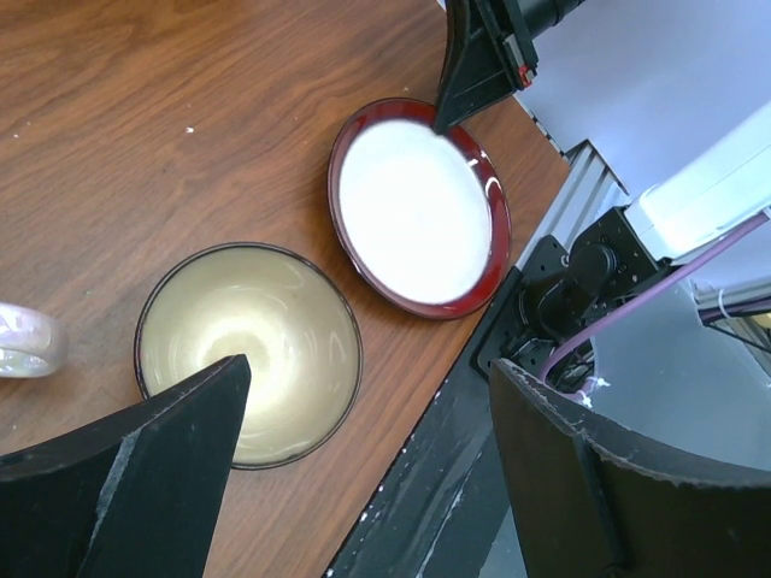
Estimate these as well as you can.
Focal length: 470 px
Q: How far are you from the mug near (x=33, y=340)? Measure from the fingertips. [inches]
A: ~5.8 inches.
